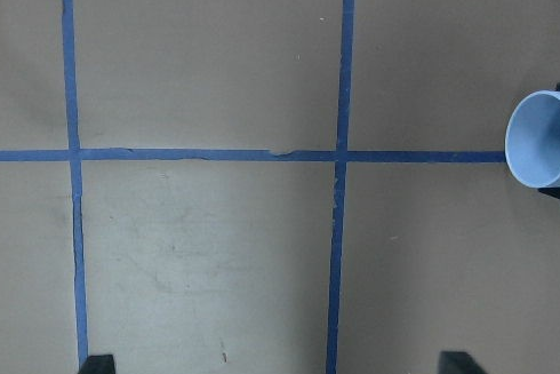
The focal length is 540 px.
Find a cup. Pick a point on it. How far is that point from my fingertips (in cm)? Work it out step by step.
Where the fingertips would meet: pixel (276, 363), depth ≈ 15.9 cm
Cup: pixel (550, 135), depth ≈ 44.3 cm
Forward = object depth − fingertip depth = 44.3 − 15.9 = 28.4 cm
Right of the fingertips ≈ 24.8 cm
Down from the fingertips ≈ -12.0 cm
Total distance = √(forward² + right² + down²) = √(28.4² + 24.8² + (-12.0)²) = 39.6 cm
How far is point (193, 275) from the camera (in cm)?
50.1
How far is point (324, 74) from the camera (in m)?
0.463
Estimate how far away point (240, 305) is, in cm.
50.5
